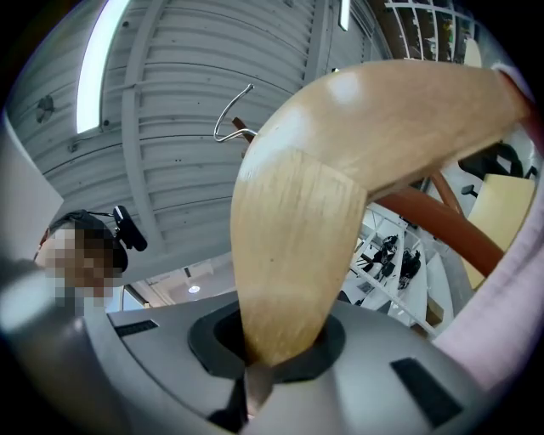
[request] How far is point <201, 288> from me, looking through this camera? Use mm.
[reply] 4542 millimeters from the camera.
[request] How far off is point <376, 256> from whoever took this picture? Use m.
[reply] Estimated at 1.480 meters.
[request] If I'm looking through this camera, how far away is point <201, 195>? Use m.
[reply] 1.337 meters.
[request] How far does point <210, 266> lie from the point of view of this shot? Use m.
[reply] Maybe 4.484 meters.
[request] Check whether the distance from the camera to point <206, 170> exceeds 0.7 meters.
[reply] yes
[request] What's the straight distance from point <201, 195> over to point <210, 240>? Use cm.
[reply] Best guess: 56.2 centimeters.
